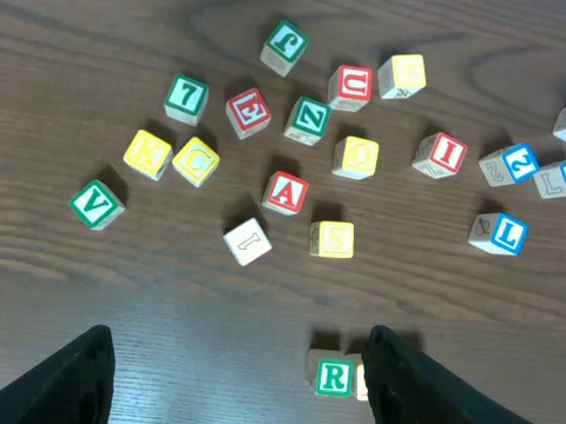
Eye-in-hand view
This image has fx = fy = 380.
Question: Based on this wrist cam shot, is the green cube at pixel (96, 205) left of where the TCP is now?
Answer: yep

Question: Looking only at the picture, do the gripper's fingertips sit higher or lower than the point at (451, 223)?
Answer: lower

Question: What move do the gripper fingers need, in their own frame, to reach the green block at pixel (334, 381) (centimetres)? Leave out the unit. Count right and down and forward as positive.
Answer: (8.2, 19.5, 15.4)

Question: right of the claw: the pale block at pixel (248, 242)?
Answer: yep

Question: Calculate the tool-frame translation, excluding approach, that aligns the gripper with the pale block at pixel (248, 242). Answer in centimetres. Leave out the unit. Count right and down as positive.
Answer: (1.0, 9.0)

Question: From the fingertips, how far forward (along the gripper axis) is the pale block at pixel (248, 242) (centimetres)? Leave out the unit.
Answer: 20.5

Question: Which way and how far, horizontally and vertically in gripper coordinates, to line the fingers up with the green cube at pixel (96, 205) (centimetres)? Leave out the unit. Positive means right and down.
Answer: (-11.3, 5.9)

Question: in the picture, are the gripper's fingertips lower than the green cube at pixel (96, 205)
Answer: yep

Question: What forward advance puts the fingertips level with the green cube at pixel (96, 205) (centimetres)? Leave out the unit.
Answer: 21.0

